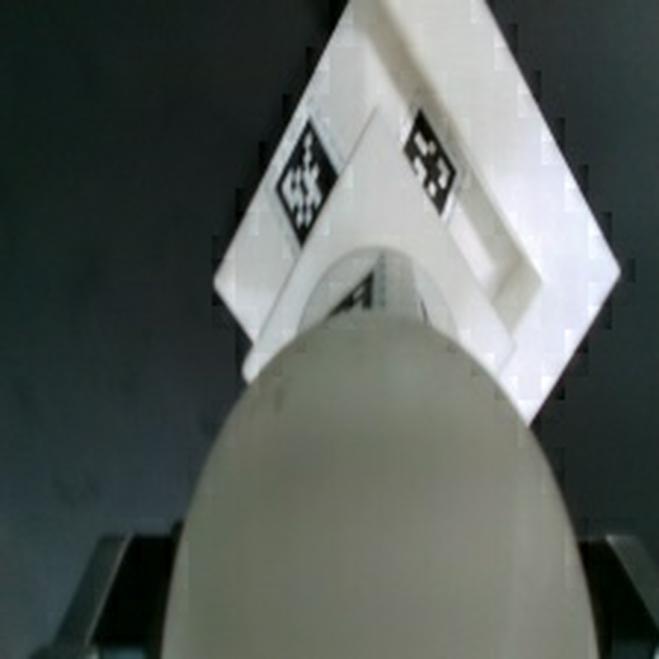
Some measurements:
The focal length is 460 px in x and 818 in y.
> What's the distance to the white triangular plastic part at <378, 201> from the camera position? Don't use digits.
Thirteen centimetres.
